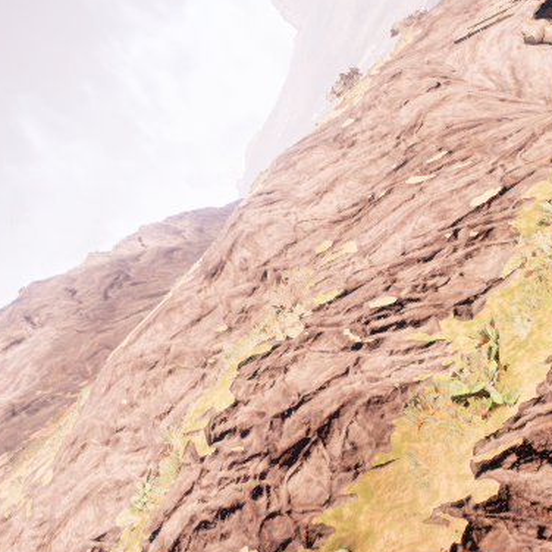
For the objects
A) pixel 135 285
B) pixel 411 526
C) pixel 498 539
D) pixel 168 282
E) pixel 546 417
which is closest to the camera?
pixel 498 539

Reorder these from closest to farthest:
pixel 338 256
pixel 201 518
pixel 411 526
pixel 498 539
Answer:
1. pixel 498 539
2. pixel 411 526
3. pixel 201 518
4. pixel 338 256

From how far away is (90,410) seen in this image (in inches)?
501

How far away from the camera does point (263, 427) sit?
22.9 feet

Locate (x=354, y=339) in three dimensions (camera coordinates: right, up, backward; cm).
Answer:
(124, -101, -717)

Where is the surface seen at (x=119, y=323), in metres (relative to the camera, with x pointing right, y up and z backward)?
(-8.67, -2.78, -26.97)

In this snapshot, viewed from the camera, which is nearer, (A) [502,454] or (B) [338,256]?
(A) [502,454]

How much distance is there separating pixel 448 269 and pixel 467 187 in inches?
85.1

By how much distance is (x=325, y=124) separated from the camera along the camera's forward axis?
15.4m

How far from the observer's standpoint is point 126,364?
41.1 feet

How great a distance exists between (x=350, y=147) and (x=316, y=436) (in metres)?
8.64

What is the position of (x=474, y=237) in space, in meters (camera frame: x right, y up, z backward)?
(3.17, 0.60, -7.29)

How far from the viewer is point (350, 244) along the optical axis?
9.56 m

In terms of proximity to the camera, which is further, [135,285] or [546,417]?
[135,285]

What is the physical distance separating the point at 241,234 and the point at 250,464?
714 cm

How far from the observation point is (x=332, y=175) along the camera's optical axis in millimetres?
12334

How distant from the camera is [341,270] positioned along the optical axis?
8904 mm

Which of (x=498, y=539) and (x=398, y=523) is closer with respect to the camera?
(x=498, y=539)

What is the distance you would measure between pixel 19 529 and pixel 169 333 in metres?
5.94

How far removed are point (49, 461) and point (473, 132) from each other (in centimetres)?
1373

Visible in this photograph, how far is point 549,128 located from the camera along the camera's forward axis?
8.26m

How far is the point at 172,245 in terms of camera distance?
137ft

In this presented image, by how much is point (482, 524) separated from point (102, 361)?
72.3 feet
